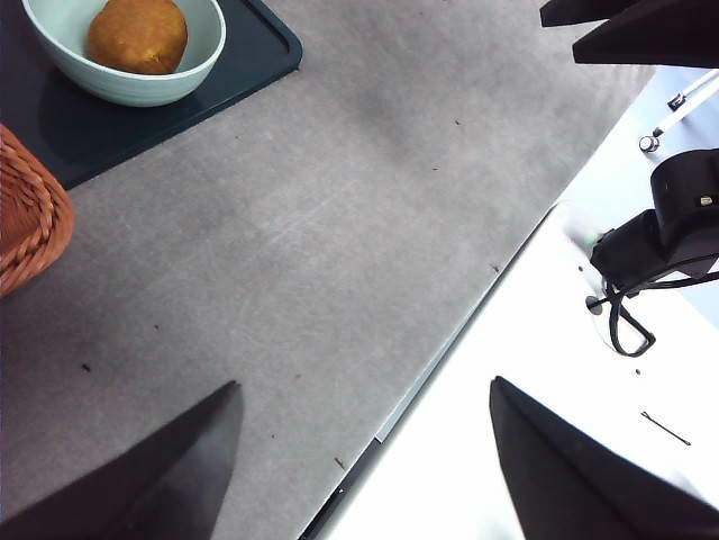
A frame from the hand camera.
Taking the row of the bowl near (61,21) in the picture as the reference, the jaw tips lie below it.
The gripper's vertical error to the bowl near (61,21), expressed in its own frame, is 10.8 centimeters up.
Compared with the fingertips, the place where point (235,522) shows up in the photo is lower.
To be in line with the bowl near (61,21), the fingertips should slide 20.9 centimeters left.
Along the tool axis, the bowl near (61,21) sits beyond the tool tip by 27.8 centimeters.
